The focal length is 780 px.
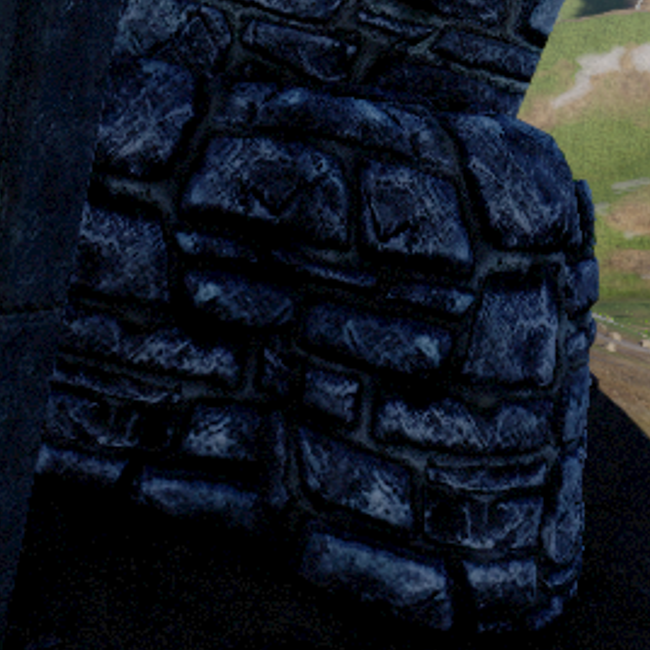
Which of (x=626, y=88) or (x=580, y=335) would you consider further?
(x=626, y=88)

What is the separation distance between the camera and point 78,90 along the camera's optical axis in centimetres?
233

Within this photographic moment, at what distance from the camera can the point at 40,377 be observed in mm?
2652

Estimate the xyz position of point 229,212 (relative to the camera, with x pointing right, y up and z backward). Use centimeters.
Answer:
(-59, 64, -457)

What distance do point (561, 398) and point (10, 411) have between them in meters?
3.37

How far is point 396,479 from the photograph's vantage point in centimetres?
455

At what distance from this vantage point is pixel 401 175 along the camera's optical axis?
14.7 feet

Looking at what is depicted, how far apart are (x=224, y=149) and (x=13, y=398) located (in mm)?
2399

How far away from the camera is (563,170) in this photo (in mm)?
4795

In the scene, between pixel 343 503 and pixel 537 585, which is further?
pixel 537 585

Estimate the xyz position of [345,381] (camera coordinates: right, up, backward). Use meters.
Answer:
(0.09, -0.34, -4.56)

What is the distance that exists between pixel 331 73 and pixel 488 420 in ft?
7.40

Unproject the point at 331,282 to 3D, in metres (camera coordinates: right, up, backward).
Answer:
(0.00, 0.22, -4.56)

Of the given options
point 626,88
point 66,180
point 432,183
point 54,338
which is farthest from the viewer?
point 626,88

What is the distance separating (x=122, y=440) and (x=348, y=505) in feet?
4.78

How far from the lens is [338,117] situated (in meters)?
4.67

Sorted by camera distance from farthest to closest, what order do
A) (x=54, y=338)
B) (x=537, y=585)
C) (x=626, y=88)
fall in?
(x=626, y=88) > (x=537, y=585) > (x=54, y=338)

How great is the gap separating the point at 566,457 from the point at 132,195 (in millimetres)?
3051

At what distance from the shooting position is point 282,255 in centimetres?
460

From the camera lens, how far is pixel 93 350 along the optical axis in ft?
15.1

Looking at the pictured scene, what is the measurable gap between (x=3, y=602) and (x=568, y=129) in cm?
7287

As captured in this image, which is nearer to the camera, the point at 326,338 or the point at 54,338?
the point at 54,338

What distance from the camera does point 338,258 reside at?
4.54 m
